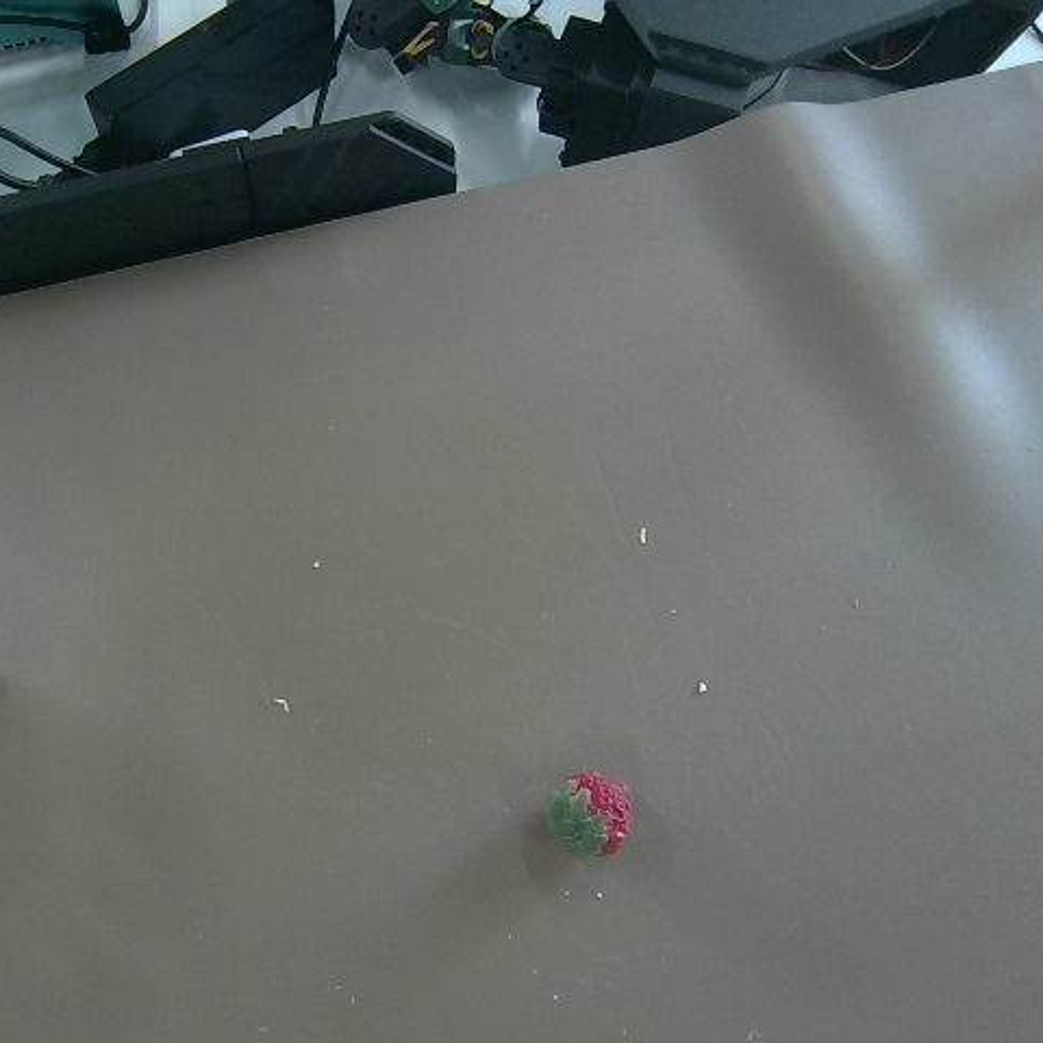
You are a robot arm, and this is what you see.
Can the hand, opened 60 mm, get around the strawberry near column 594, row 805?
Yes
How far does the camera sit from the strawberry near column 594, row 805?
About 383 mm
